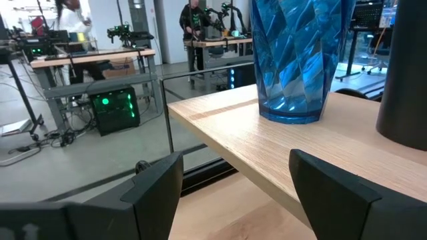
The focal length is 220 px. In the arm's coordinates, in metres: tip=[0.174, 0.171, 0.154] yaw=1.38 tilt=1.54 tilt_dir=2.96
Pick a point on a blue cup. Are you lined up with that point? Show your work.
Blue cup: pixel (300, 53)
Where the gripper would land, going straight down: (234, 203)
Offset right in the picture ~ 0.059 m
Offset up in the picture ~ 0.090 m
Picture right, in the arm's axes = (cos(yaw), sin(yaw)) = (cos(1.38), sin(1.38)) = (0.190, 0.982)
Picture up, in the arm's axes = (-sin(yaw), cos(yaw)) = (-0.982, 0.190)
Move = offset right * picture right + offset up * picture up = 0.059 * (0.190, 0.982) + 0.090 * (-0.982, 0.190) = (-0.077, 0.075) m
Goal = tip + move = (0.174, 0.171) + (-0.077, 0.075) = (0.097, 0.246) m
Length of the move = sqrt((-0.077)**2 + 0.075**2) = 0.107 m
Lined up (within 0.02 m)? 0.107 >= 0.02, so no
